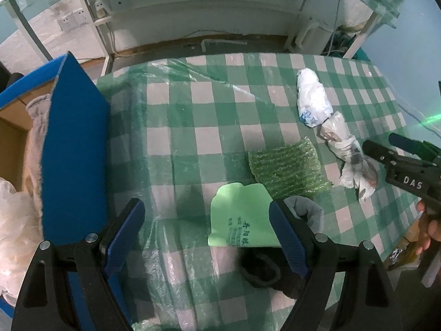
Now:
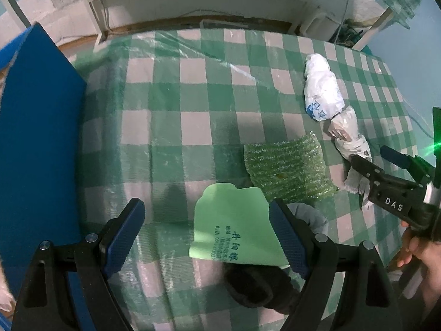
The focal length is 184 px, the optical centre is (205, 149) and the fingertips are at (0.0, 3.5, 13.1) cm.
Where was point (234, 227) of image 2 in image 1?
[244, 218]
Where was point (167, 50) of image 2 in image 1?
[179, 76]
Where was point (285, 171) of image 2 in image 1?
[284, 171]
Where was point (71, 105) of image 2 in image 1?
[100, 123]
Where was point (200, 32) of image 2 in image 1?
[205, 58]
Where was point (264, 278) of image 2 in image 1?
[272, 260]
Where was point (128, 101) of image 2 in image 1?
[151, 120]
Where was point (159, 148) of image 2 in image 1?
[179, 157]
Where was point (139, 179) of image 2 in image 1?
[164, 182]
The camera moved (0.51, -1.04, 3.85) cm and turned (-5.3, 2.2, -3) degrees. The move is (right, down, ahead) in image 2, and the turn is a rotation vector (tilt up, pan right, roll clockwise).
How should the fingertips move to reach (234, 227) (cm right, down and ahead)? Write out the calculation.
In image 1: (244, 218)
Lens distortion: small
With the camera's turn undone = (244, 218) rotated by (5.3, -2.2, 3) degrees = (233, 200)
Disparity in y = 200 − 227 = -27 px
Pixels from centre = 200 − 149 = 51 px
Depth = (focal length × move down − pixels from centre × move ahead) ÷ disparity = (184 × (-1.04) − 51 × 3.85) ÷ (-27) = (-191.36 − 196.35) ÷ (-27) = -387.71 ÷ (-27) = 14.4 cm
Right of the camera ≈ 2.4 cm
Down from the camera ≈ 6.5 cm
From the fingertips = (right, down, depth) − fingertips = (2.4, 6.5, 14.4) − (0.0, 3.5, 13.1) = (2.4, 3.0, 1.3) cm
Between the fingers? no
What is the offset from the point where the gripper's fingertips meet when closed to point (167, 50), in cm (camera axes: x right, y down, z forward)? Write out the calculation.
In image 1: (179, 76)
Lens distortion: too large to triangulate
Depth ≈ 18.7 cm
Right of the camera ≈ -4.4 cm
Down from the camera ≈ -11.4 cm
From the fingertips = (right, down, depth) − fingertips = (-4.4, -11.4, 18.7) − (0.0, 3.5, 13.1) = (-4.4, -14.9, 5.6) cm
Between the fingers? no
